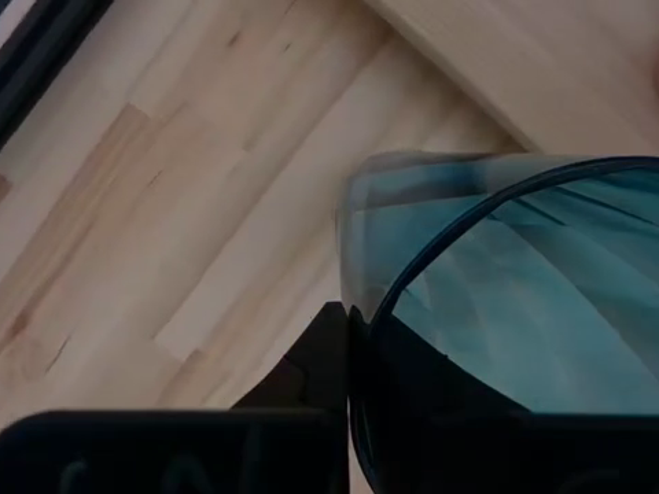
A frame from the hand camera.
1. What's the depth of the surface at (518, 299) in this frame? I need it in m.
0.140m
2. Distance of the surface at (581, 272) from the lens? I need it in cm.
13.8cm
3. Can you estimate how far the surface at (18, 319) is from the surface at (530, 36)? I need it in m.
0.320m
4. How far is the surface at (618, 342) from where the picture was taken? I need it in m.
0.131m
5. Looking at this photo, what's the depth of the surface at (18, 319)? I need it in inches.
9.8in
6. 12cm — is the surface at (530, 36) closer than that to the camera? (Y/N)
N
